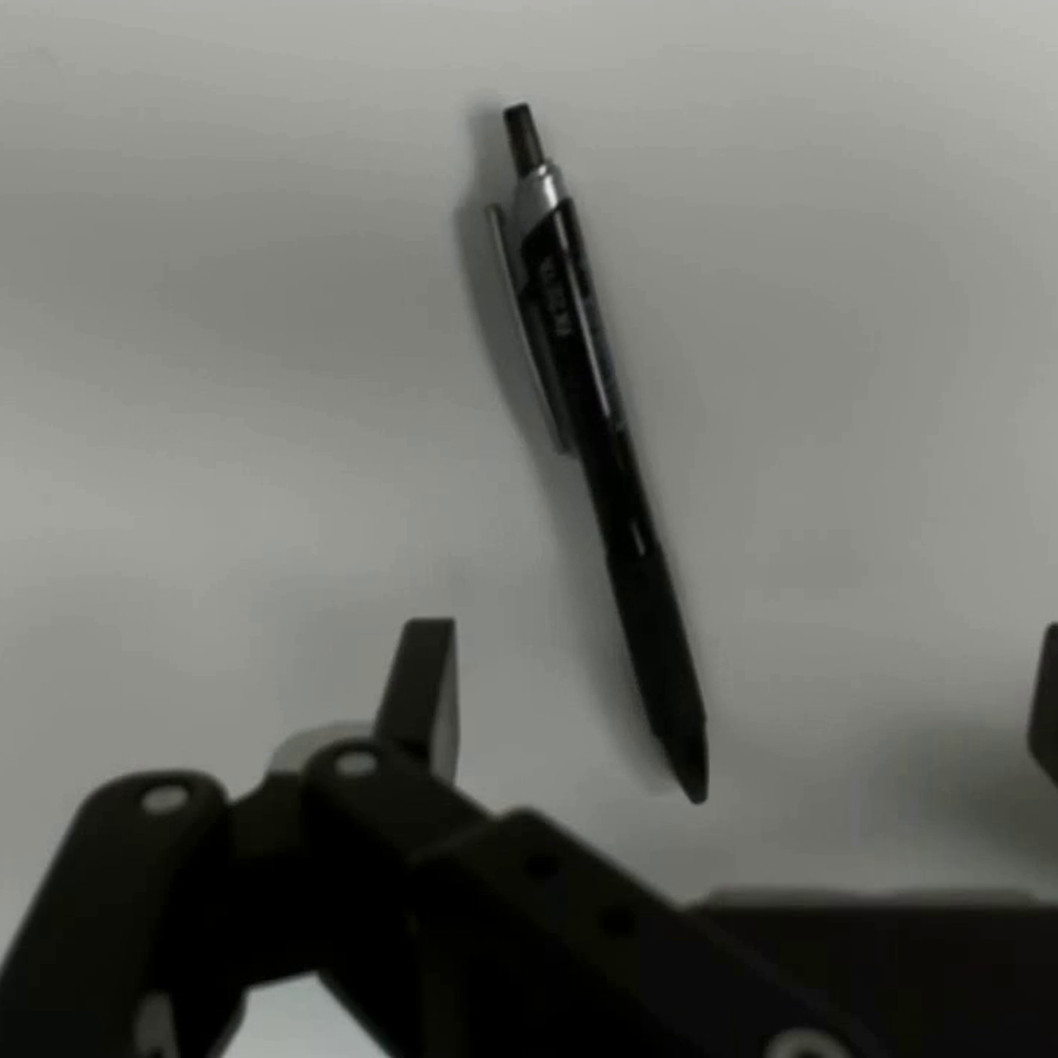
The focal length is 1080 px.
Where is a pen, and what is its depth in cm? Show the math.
Location: (617, 485)
Endpoints: (504, 110), (685, 793)
Span in the image = √((685 - 504)² + (793 - 110)²) = 707 px
Real span ≈ 13.9 cm
Depth = focal length × real span / span in the image = 1080 × 13.9 / 707 = 21.2 cm
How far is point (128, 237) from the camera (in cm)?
19.3
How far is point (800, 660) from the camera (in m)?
0.223
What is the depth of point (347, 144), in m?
0.188
